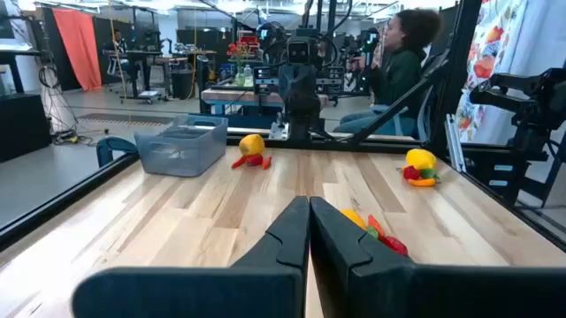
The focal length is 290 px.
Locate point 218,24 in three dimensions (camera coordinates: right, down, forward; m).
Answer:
(-1.093, -2.277, 4.728)

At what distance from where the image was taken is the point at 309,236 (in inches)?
3.24

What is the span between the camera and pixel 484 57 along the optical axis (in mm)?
3176

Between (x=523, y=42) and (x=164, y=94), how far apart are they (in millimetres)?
5137

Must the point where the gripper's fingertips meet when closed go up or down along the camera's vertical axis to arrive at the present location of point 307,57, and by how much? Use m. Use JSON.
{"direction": "up", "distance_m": 0.228}

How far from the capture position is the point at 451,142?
0.69 m

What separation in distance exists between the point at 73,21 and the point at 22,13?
97.0 cm

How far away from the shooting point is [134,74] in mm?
4931

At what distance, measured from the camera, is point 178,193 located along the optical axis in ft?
1.66

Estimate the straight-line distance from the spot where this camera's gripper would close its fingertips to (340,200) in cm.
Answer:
41.1

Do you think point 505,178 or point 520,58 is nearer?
point 505,178

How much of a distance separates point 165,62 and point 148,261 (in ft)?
17.42

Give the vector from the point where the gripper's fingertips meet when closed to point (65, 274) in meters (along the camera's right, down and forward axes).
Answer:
(-0.256, 0.108, 0.208)

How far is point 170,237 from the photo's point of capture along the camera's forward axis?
38.9 cm

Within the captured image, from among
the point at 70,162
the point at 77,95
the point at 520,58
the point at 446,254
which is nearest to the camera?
the point at 446,254

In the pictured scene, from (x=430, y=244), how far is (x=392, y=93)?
5.093 ft

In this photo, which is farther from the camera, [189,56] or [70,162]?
[189,56]

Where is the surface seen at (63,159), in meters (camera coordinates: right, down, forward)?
(-2.248, -0.019, 2.875)

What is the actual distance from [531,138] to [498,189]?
0.499ft

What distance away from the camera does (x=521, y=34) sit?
8.317ft

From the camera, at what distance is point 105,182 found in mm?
534

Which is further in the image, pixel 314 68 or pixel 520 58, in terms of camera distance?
pixel 520 58

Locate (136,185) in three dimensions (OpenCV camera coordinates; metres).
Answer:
(-0.274, 0.044, 0.528)

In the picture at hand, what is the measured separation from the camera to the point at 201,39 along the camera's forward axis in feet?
15.69

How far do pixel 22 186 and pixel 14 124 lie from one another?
945 millimetres

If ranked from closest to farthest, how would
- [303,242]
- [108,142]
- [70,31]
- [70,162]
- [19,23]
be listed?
1. [303,242]
2. [108,142]
3. [70,162]
4. [19,23]
5. [70,31]

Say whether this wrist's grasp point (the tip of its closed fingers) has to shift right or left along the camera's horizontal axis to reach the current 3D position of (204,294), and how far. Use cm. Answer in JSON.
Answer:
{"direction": "left", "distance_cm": 2.0}
